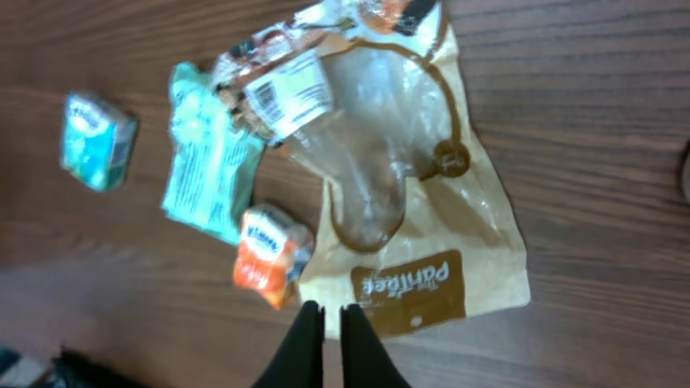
How wide does the white paper label near (288, 93) measure?
[a] 3.0 cm [b] 4.6 cm [c] 11.1 cm [d] 7.2 cm
Answer:
[b] 4.6 cm
Checking: how far is the black barcode near (264, 92) from the teal packet near (219, 151)?
[a] 3.5 cm [b] 7.5 cm
Answer:
[b] 7.5 cm
The white paper label near (288, 93) is how far from the camera?
[a] 20.8 cm [b] 7.3 cm [c] 12.3 cm
Answer:
[a] 20.8 cm
